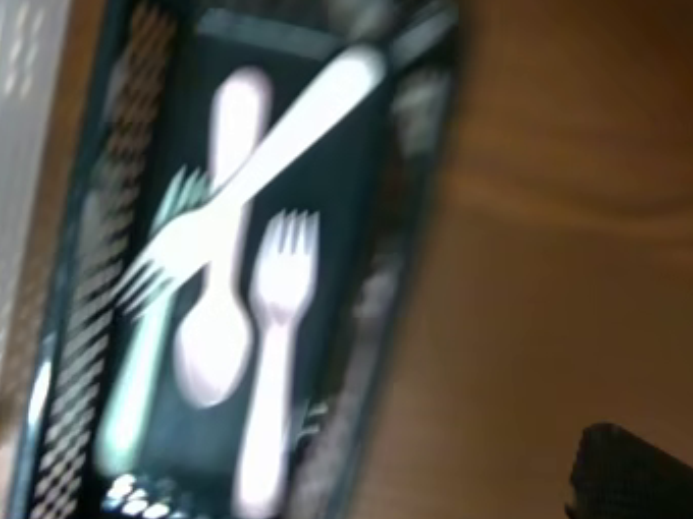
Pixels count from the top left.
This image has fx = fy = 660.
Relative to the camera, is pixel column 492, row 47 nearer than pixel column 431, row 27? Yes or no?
no

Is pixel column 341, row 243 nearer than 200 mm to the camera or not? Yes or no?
no

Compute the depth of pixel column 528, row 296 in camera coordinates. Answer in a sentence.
Pixel column 528, row 296 lies at roughly 342 mm from the camera.

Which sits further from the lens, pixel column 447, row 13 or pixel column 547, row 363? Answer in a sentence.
Of the two, pixel column 547, row 363 and pixel column 447, row 13, the farther is pixel column 547, row 363.

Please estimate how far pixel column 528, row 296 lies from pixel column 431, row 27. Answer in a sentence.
The direct distance between pixel column 528, row 296 and pixel column 431, row 27 works out to 153 mm.

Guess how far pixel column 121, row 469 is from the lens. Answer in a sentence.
Seen from the camera, pixel column 121, row 469 lies at a depth of 325 mm.

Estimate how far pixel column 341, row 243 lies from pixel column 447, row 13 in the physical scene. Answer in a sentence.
In the real scene, pixel column 447, row 13 and pixel column 341, row 243 are separated by 120 mm, point to point.

